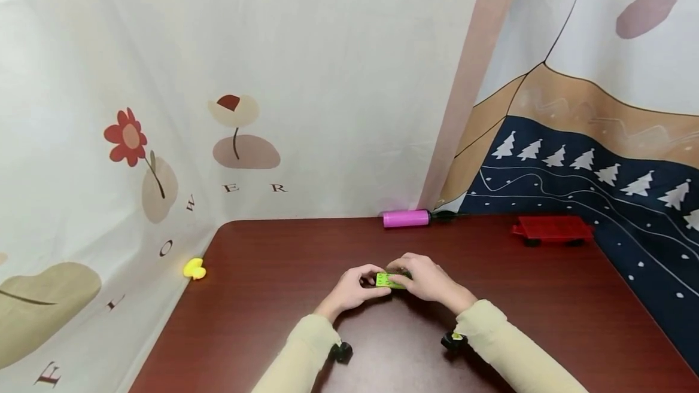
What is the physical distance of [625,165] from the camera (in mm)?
524

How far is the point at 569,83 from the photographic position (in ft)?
1.559

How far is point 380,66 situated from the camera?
0.480m

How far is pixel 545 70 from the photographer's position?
468 mm

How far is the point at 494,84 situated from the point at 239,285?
718 mm

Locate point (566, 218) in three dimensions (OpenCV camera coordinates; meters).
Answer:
(0.537, 0.060, 0.664)

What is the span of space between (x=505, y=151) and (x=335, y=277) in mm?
504

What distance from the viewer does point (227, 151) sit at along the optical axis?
64.3 centimetres

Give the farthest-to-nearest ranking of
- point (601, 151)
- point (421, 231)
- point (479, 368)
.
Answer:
point (421, 231), point (601, 151), point (479, 368)

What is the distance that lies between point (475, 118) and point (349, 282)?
448 millimetres

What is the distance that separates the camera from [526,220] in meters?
0.680

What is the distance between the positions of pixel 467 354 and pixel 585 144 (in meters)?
0.533

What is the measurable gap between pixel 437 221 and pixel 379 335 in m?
0.357

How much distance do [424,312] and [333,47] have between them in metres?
0.582

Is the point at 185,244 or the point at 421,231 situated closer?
the point at 185,244

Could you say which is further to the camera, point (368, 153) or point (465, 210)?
point (465, 210)

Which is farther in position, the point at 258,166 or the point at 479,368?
the point at 258,166

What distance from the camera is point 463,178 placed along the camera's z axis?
2.233ft

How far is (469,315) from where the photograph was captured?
44.4 cm

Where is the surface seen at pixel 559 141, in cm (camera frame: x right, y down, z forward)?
(44.3, -13.0, 57.1)

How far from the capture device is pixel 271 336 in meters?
0.585

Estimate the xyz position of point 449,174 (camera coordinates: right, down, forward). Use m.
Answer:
(0.242, -0.058, 0.666)

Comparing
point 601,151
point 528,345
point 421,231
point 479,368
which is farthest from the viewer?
point 421,231
